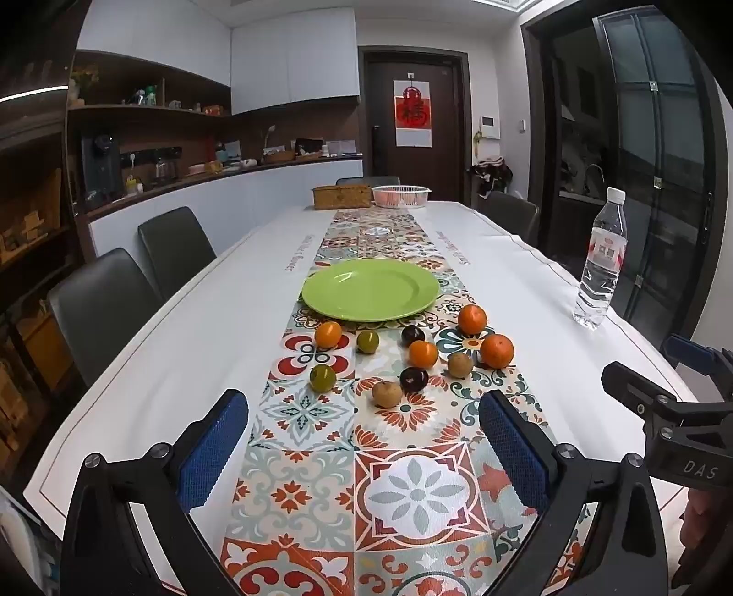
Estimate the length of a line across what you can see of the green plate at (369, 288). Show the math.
Real size ≈ 21.7 cm
Opposite edges: (301, 290), (440, 290)
Size in pixels = 440 − 301 = 139 px
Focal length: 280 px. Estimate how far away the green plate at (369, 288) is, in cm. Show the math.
Depth = focal length × real size ÷ size in pixels = 280 × 21.7 ÷ 139 = 43.7 cm
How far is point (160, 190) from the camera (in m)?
0.94
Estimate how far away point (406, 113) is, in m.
2.05
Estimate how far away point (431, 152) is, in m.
2.23
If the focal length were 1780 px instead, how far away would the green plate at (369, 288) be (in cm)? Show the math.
Depth = focal length × real size ÷ size in pixels = 1780 × 21.7 ÷ 139 = 277.9 cm
